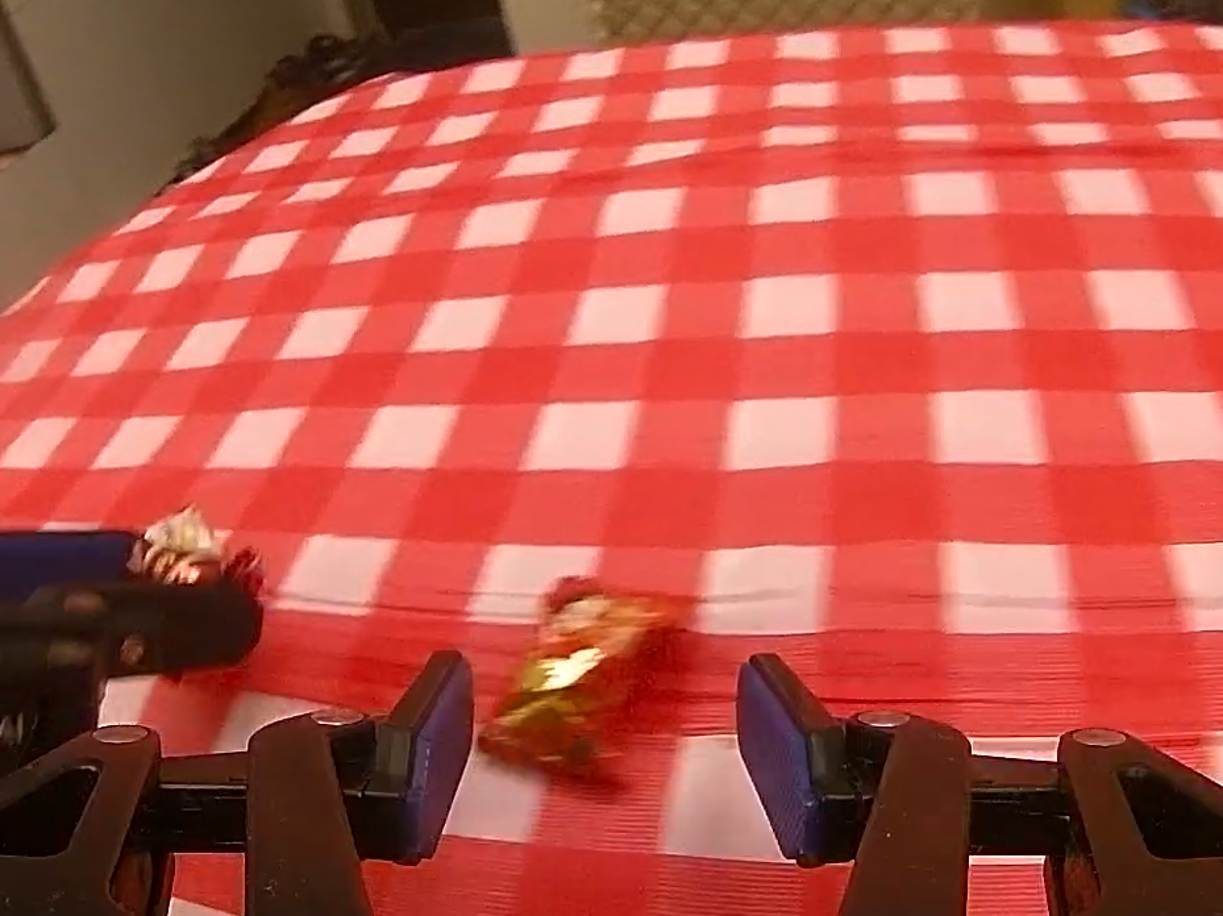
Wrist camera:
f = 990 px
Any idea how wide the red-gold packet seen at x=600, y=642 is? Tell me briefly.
About 0.023 m, judging by the image.
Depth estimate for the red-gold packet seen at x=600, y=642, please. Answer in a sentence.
It's about 0.199 m away.
